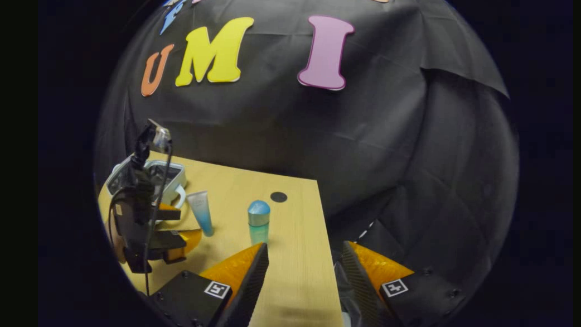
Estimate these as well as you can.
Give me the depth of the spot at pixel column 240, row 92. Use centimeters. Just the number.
54.4

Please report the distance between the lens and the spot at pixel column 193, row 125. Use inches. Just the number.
24.4

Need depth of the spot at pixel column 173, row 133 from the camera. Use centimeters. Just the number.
65.0

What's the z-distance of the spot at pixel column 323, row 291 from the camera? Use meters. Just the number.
0.260

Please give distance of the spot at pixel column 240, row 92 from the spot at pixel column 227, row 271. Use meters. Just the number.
0.591

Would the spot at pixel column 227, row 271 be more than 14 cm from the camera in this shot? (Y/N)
N

